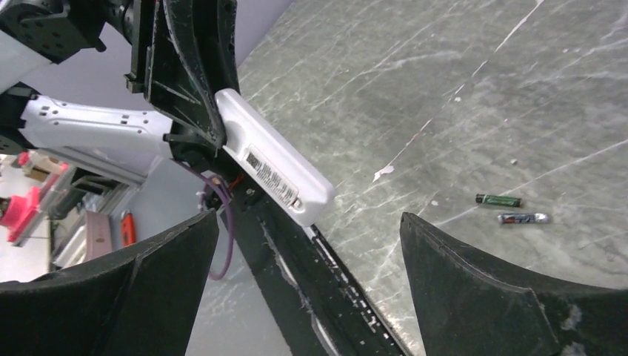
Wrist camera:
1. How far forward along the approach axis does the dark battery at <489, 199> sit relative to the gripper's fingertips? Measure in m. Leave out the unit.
0.12
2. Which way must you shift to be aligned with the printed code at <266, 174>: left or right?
left
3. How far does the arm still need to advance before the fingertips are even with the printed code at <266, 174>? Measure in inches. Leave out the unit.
3
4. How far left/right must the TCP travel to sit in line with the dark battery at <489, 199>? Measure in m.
right: 0.19
